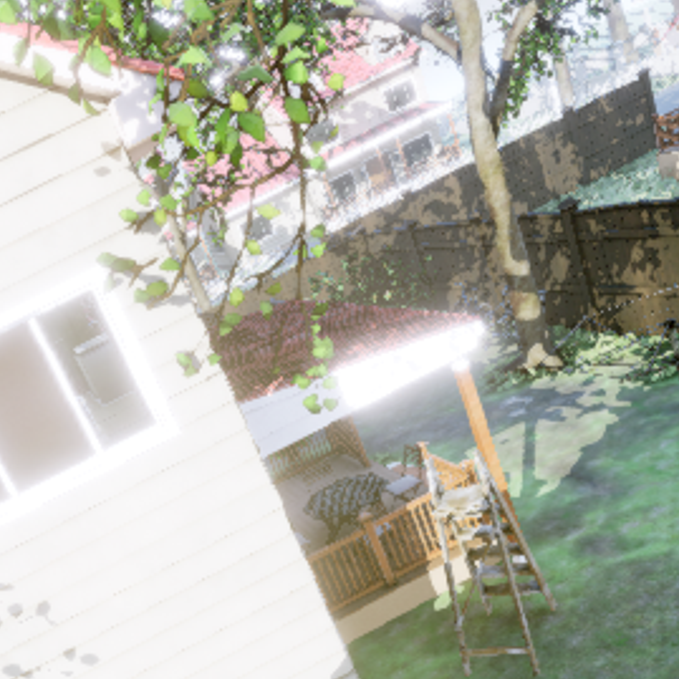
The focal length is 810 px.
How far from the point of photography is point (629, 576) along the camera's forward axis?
9380mm

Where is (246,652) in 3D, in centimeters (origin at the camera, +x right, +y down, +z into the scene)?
(-78, 270, 661)

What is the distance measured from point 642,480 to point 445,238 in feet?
35.0

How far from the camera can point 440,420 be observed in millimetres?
15792

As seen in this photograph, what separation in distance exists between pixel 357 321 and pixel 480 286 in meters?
9.71

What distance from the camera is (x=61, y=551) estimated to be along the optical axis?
5.92 meters

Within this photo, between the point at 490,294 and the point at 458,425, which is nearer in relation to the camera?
the point at 458,425

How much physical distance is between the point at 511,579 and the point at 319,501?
12.5 feet

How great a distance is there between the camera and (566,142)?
30960 millimetres

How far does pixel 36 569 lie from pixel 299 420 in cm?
363

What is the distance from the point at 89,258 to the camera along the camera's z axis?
589 cm

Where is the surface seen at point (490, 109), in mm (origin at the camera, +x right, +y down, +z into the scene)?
(2318, -3579, 15295)

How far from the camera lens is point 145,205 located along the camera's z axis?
5.88 meters

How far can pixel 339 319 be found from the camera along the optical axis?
38.3 feet

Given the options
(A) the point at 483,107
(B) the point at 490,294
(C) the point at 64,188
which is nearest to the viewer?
(C) the point at 64,188

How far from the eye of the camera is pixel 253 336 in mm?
12314

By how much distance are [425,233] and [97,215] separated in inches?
645

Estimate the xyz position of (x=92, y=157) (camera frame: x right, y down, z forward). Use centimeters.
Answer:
(-176, -124, 585)

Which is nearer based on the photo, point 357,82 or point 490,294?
point 490,294

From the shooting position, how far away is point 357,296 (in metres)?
24.0

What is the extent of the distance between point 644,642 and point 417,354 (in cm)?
372

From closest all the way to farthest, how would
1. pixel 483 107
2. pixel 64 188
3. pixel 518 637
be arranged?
pixel 64 188
pixel 518 637
pixel 483 107

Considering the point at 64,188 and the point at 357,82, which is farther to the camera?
the point at 357,82
